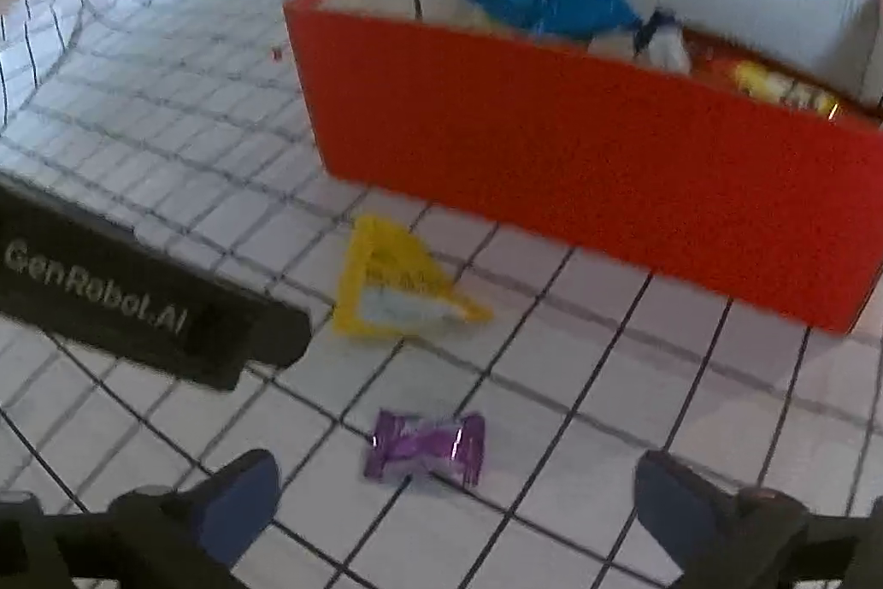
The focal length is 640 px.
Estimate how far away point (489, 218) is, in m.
0.308
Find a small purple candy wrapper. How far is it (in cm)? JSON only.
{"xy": [409, 443], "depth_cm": 23.0}
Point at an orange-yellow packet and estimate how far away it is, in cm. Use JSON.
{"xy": [395, 288], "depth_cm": 24.7}
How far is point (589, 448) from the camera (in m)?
0.228
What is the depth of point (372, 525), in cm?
21.5
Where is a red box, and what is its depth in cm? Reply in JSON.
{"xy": [774, 207], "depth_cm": 21.5}
